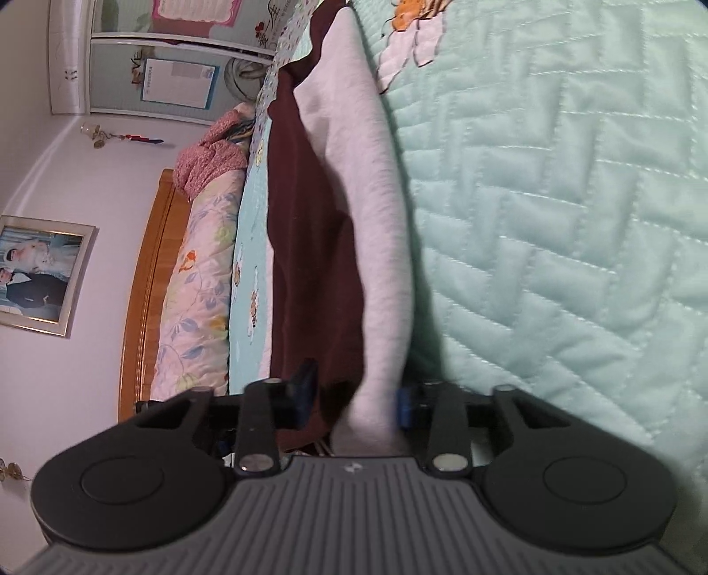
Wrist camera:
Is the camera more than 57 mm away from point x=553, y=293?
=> Yes.
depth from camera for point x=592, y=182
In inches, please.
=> 2.7 in.
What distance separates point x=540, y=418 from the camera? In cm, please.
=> 7.2 cm.
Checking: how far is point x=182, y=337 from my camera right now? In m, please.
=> 0.935 m.
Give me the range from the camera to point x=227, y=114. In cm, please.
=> 139.2 cm.
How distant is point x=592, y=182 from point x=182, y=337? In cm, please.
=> 107.9 cm.
